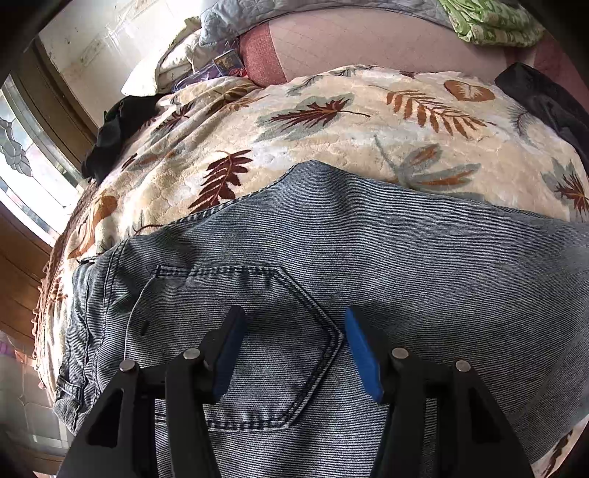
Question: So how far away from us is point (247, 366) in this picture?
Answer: approximately 10.8 cm

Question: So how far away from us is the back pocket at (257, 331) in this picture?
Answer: approximately 11.9 cm

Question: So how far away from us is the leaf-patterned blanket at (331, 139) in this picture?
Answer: approximately 22.0 cm

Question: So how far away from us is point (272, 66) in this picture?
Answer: approximately 39.5 cm

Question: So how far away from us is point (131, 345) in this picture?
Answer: approximately 10.3 cm

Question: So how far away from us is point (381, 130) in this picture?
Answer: approximately 21.1 cm

